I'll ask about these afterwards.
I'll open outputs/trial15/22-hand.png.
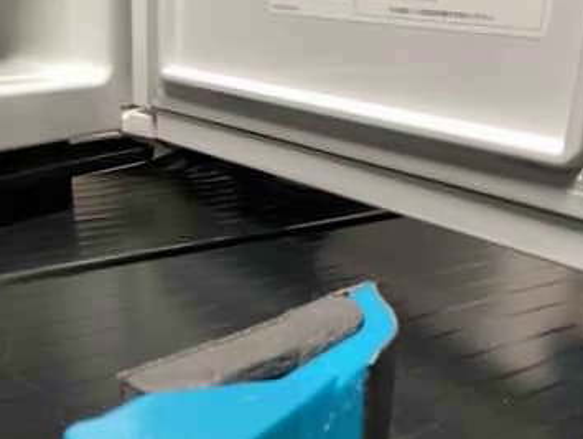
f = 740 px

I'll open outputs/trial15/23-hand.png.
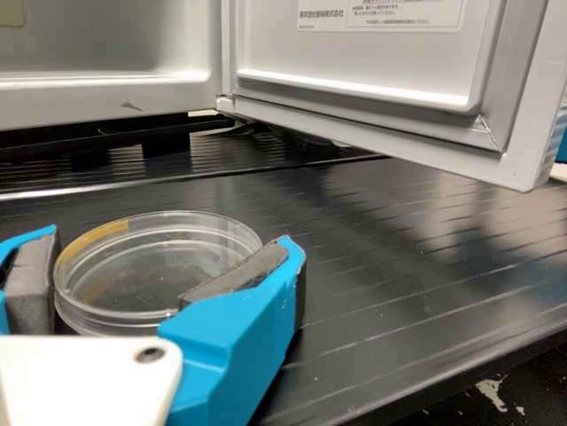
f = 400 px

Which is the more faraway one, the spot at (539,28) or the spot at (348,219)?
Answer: spot at (348,219)
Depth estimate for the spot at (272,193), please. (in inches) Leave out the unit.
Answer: 12.5
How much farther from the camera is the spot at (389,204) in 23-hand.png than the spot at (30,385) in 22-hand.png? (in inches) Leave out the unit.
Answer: 1.8
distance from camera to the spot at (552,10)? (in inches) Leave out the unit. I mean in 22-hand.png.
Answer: 10.5
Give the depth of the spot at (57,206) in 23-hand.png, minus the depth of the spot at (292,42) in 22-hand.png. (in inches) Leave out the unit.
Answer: -3.3
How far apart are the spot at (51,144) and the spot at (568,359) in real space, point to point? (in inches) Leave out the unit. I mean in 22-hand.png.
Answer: 12.6
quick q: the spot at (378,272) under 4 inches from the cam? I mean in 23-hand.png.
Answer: no
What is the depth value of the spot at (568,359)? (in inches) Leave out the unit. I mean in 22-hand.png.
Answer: 11.5
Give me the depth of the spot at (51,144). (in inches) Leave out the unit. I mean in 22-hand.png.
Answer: 18.0
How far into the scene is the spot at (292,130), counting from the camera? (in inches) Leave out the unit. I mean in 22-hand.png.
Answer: 14.7
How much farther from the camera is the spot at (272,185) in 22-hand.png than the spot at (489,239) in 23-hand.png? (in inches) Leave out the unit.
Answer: 9.7
